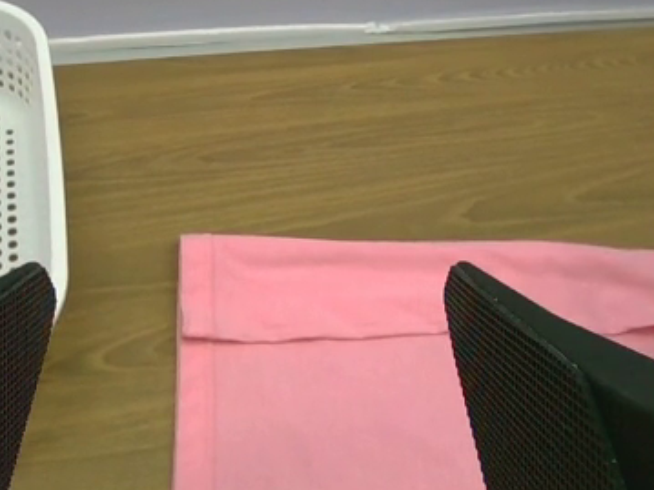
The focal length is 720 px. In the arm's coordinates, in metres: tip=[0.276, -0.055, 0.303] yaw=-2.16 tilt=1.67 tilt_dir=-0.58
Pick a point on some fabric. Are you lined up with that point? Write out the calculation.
Fabric: pixel (328, 485)
Where the gripper would land if lowered straight down: below the image
Offset right in the image ≈ 0.067 m
Offset up in the image ≈ 0.076 m
Image right, in the arm's axes = (cos(yaw), sin(yaw)) = (cos(-2.16), sin(-2.16)) = (-0.556, -0.831)
Image up, in the arm's axes = (-sin(yaw), cos(yaw)) = (0.831, -0.556)
Move = offset right × image right + offset up × image up = 0.067 × (-0.556, -0.831) + 0.076 × (0.831, -0.556) = (0.026, -0.098) m
Target = tip + move = (0.276, -0.055) + (0.026, -0.098) = (0.302, -0.153) m
Length of the move = √(0.026² + (-0.098)²) = 0.101 m
Lined up (within 0.02 m)? 0.101 ≥ 0.02, so no
